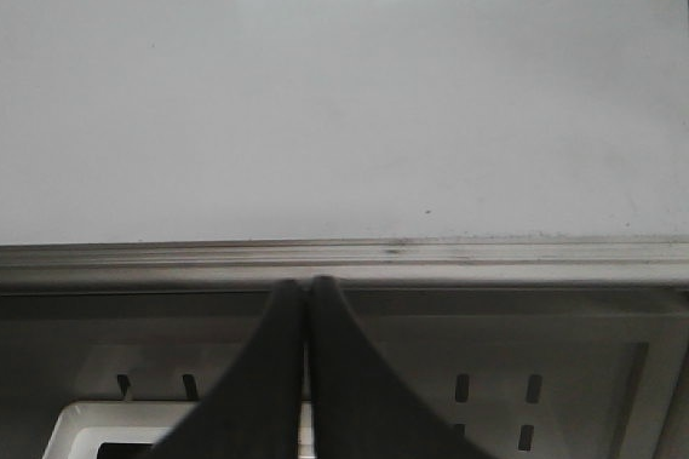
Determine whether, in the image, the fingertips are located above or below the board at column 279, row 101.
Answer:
below
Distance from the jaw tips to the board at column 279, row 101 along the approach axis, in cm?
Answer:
approx. 16.2 cm
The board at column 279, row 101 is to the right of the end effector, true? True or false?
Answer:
false
